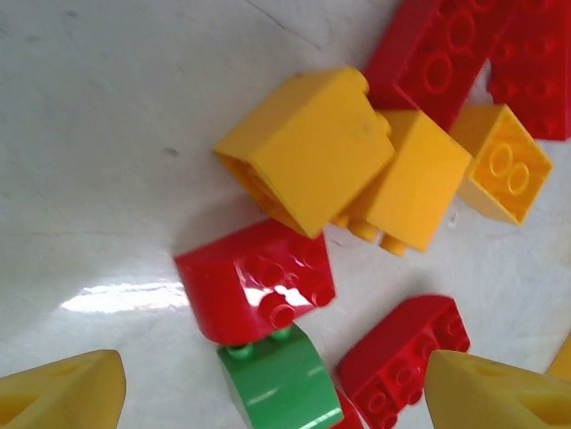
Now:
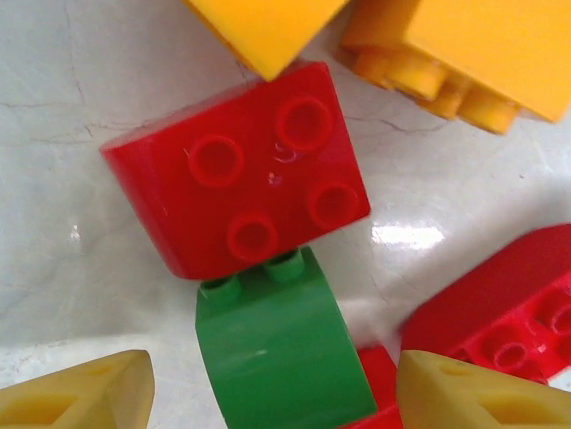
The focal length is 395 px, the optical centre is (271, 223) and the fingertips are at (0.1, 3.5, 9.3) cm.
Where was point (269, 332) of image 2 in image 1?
[278, 376]
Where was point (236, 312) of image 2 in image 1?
[255, 364]
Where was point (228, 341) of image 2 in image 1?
[253, 384]
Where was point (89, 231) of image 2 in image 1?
[154, 313]
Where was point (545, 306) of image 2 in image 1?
[418, 344]
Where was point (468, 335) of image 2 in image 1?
[380, 366]
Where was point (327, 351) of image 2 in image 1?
[313, 384]
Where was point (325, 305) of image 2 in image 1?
[310, 355]
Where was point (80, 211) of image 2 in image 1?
[150, 300]
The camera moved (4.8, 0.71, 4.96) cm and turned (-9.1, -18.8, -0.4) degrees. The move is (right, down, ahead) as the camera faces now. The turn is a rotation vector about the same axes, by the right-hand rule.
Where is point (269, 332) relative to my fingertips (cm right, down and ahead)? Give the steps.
In image 1: (278, 376)
Lens distortion: small
With the camera's turn undone = (278, 376) rotated by (9.1, 18.8, 0.4) degrees = (409, 314)
Parallax in x = 409 − 269 = 140 px
Pixels from centre = 409 − 271 = 138 px
Depth = (focal length × move right − pixels from centre × move ahead) ÷ parallax = (395 × 4.8 − 138 × 4.96) ÷ 140 = (1896 − 684.48) ÷ 140 = 1211.52 ÷ 140 = 8.7 cm
Right of the camera = (x − centre x) × depth ÷ focal length = (269 − 271) × 8.7 ÷ 395 = 0.0 cm
Down from the camera = (y − centre y) × depth ÷ focal length = (332 − 223) × 8.7 ÷ 395 = 2.4 cm
From the fingertips = (right, down, depth) − fingertips = (0.0, 2.4, 8.7) − (0.1, 3.5, 9.3) = (-0.1, -1.1, -0.6) cm
Between the fingers? maybe
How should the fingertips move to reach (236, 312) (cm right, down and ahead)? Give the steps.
In image 1: (255, 364)
Lens distortion: small
With the camera's turn undone = (255, 364) rotated by (9.1, 18.8, 0.4) degrees = (385, 301)
Parallax in x = 385 − 236 = 149 px
Pixels from centre = 385 − 271 = 114 px
Depth = (focal length × move right − pixels from centre × move ahead) ÷ parallax = (395 × 4.8 − 114 × 4.96) ÷ 149 = (1896 − 565.44) ÷ 149 = 1330.56 ÷ 149 = 8.9 cm
Right of the camera = (x − centre x) × depth ÷ focal length = (236 − 271) × 8.9 ÷ 395 = -0.8 cm
Down from the camera = (y − centre y) × depth ÷ focal length = (312 − 223) × 8.9 ÷ 395 = 2.0 cm
From the fingertips = (right, down, depth) − fingertips = (-0.8, 2.0, 8.9) − (0.1, 3.5, 9.3) = (-0.9, -1.5, -0.4) cm
Between the fingers? maybe
